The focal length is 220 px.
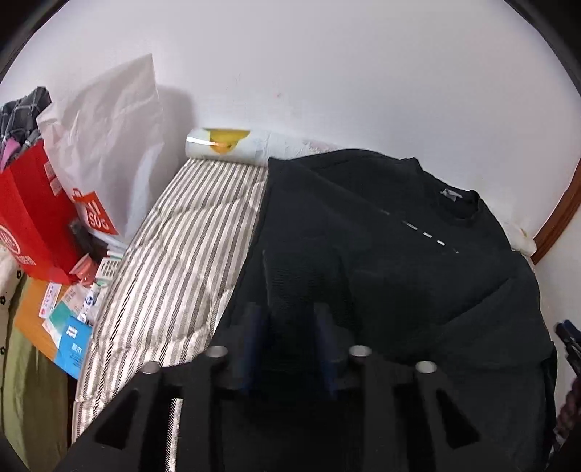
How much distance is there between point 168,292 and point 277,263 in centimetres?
9.2

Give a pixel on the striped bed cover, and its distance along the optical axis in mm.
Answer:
(174,254), 182 mm

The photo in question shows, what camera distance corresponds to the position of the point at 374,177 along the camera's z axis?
26.4cm

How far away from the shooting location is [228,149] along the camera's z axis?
264mm

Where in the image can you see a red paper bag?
(36, 217)

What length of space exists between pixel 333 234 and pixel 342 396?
14.3 cm

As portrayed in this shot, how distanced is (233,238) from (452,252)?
0.875 ft

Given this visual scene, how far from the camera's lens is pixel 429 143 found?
28.3cm

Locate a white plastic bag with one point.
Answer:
(108, 138)

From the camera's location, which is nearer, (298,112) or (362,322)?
(362,322)

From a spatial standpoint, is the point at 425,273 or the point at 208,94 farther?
the point at 208,94

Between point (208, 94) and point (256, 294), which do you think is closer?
point (256, 294)

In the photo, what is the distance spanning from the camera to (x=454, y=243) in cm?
25.4

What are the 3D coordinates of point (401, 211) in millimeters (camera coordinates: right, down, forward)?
(150, -52, 263)

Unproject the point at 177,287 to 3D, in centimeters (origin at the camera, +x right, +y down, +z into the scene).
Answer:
(-8.9, 2.9, 16.3)

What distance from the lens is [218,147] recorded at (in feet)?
0.861

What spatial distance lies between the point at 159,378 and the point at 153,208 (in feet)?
0.666

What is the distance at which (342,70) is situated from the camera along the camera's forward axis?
0.223 m

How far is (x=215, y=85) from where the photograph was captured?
24.4 cm

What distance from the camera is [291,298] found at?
0.460 ft
